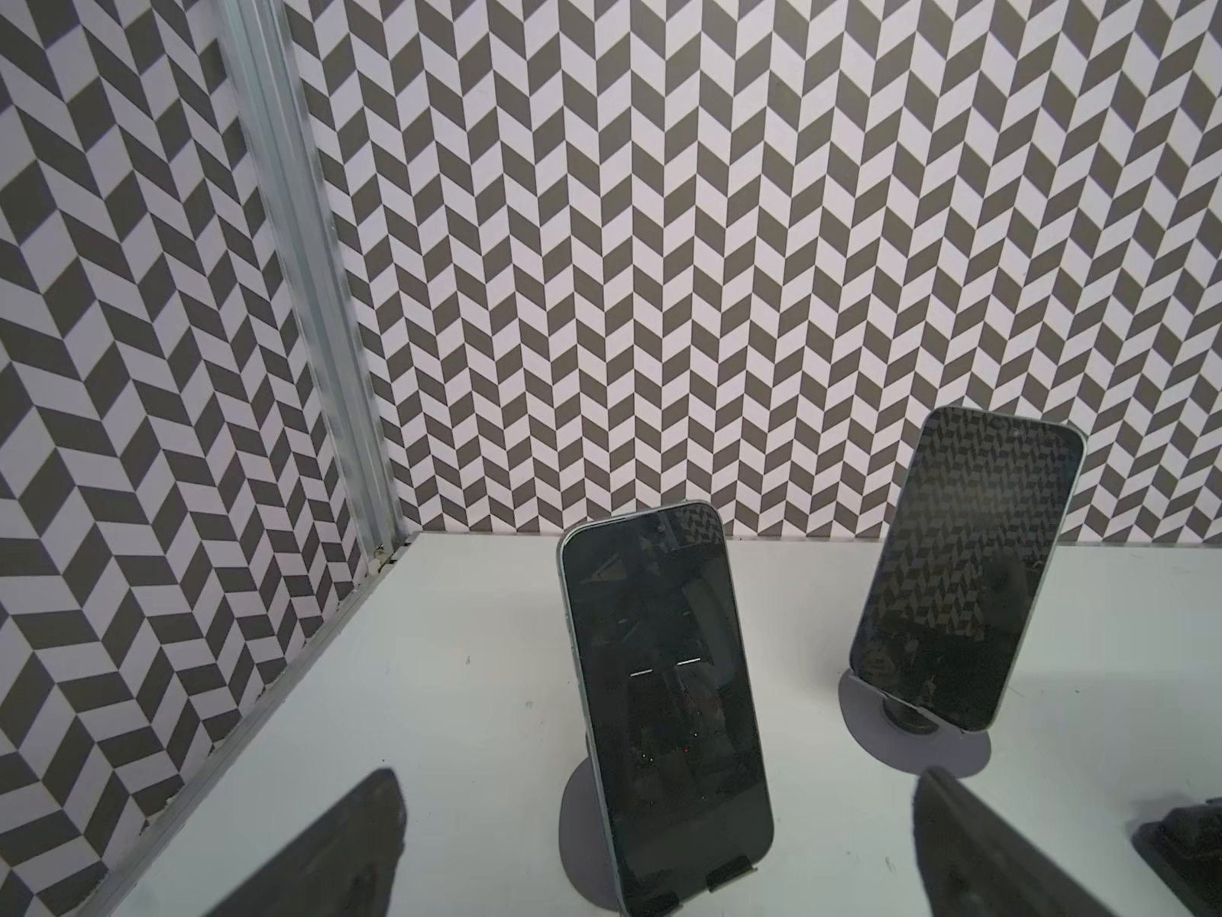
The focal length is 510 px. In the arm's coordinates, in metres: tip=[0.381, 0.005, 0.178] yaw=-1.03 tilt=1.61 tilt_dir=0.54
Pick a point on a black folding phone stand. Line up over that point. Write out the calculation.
Black folding phone stand: at (915, 743)
Spot straight below the gripper: below the image
Gap right in the image ≈ 0.157 m
Gap up in the image ≈ 0.152 m
Image right, in the arm's axes = (cos(yaw), sin(yaw)) = (cos(-1.03), sin(-1.03)) = (0.515, -0.857)
Image up, in the arm's axes = (-sin(yaw), cos(yaw)) = (0.857, 0.515)
Move = gap right × image right + gap up × image up = 0.157 × (0.515, -0.857) + 0.152 × (0.857, 0.515) = (0.211, -0.056) m
Target = tip + move = (0.381, 0.005) + (0.211, -0.056) = (0.592, -0.051) m
Length of the move = √(0.211² + (-0.056)²) = 0.218 m
Lined up before moving (within 0.02 m)? 0.218 ≥ 0.02, so no
